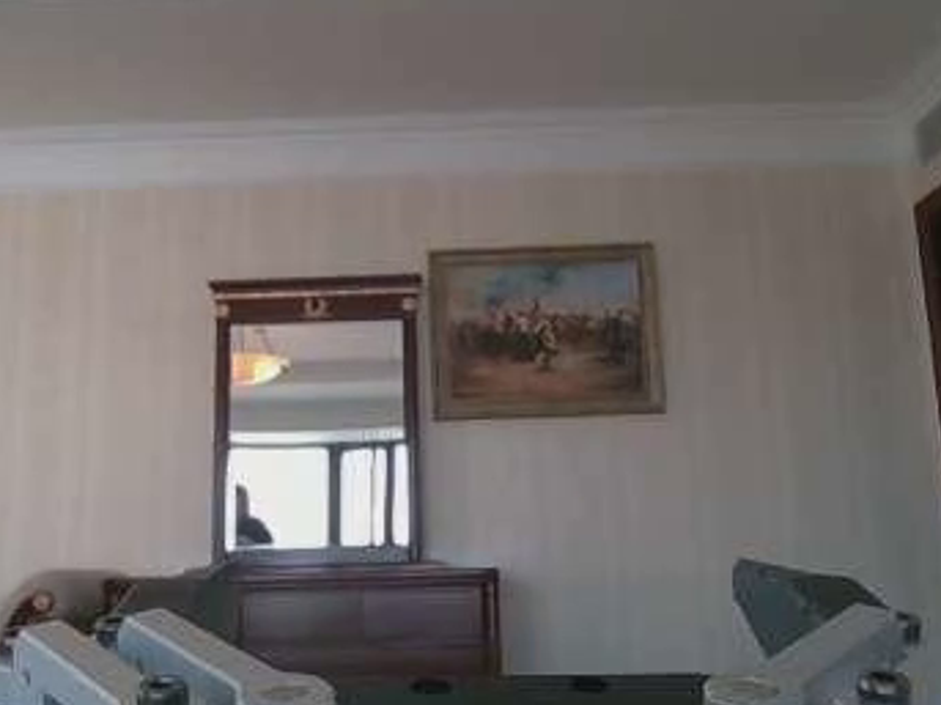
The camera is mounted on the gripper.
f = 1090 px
**is the painting near (x=544, y=333) thinner than 2 feet across**
no

**When you look at this picture and think about how far things are from the camera, which would you say is nearer, the wooden dresser near (x=360, y=621) or the painting near (x=544, y=333)? Tell me briefly.**
The wooden dresser is nearer the lens.

